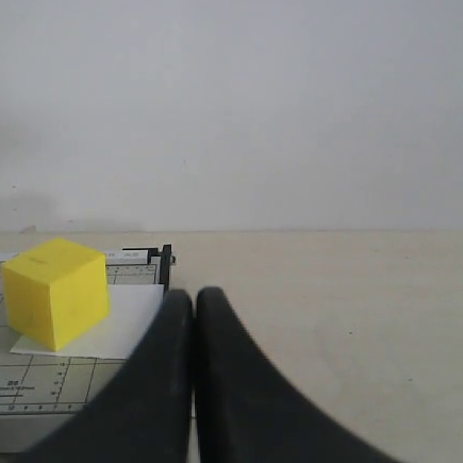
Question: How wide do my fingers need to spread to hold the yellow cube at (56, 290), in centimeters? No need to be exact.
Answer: About 8 cm.

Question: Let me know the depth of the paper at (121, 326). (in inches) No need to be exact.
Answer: About 18 in.

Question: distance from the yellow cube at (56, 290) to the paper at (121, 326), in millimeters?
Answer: About 72 mm.

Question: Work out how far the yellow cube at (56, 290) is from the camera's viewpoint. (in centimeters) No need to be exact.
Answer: About 40 cm.

